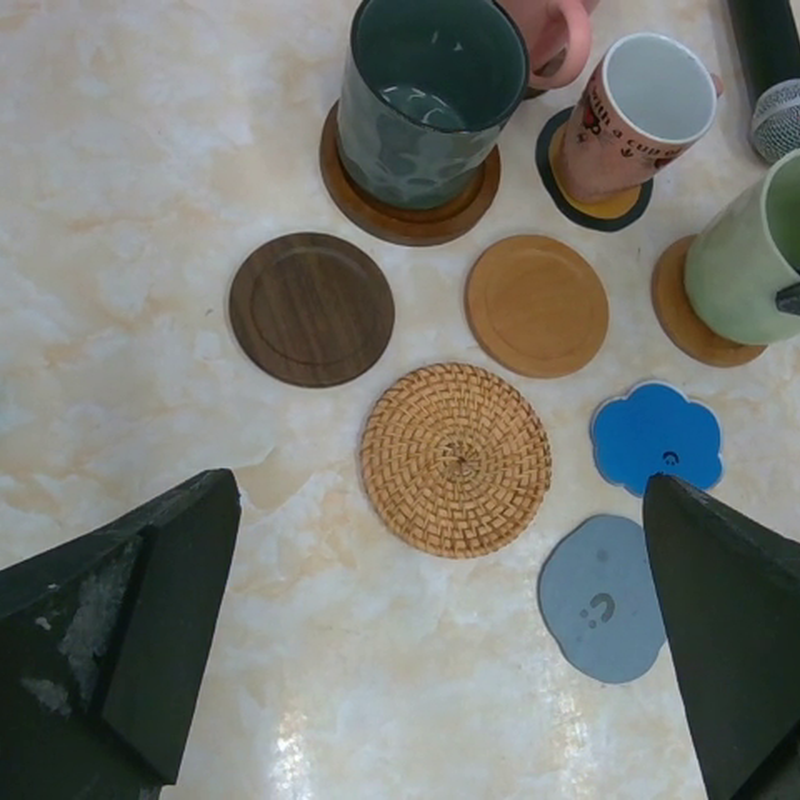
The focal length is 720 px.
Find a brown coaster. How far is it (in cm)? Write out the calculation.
Position in the image: (455, 450)
Edge pixels: (370, 418), (538, 503)
Size in the image = √((538 - 370)² + (503 - 418)²) = 188 px
Physical size ≈ 10.4 cm
Distance from the camera = focal length · physical size / size in the image = 720 · 10.4 / 188 = 39.8 cm
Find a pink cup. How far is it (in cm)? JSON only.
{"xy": [567, 32], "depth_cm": 37.6}
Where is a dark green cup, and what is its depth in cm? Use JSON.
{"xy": [435, 70], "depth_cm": 40.4}
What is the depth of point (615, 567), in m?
0.406
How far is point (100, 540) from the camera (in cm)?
10.4
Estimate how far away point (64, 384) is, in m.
0.360
